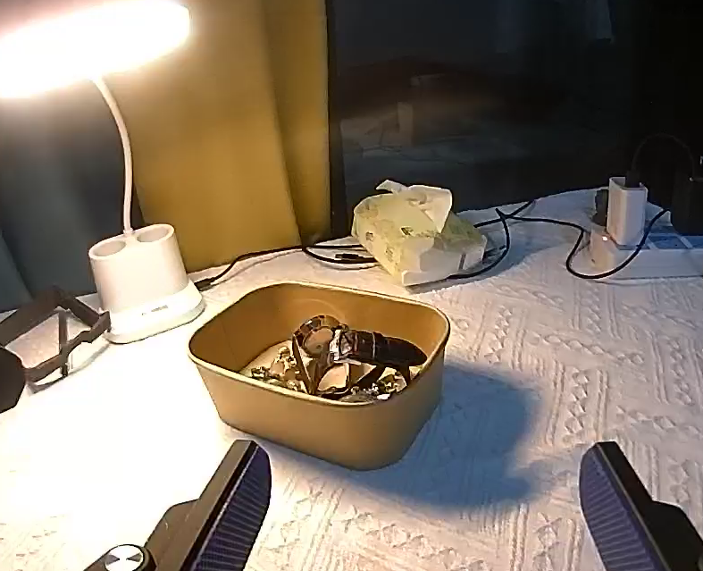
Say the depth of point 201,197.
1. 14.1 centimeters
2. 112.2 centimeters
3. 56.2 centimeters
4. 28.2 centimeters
3. 56.2 centimeters
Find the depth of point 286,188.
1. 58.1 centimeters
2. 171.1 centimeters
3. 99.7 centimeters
1. 58.1 centimeters
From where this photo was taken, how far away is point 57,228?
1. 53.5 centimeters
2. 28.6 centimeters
1. 53.5 centimeters
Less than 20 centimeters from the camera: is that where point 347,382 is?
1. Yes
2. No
2. No
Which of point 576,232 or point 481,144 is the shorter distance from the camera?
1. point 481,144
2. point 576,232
2. point 576,232
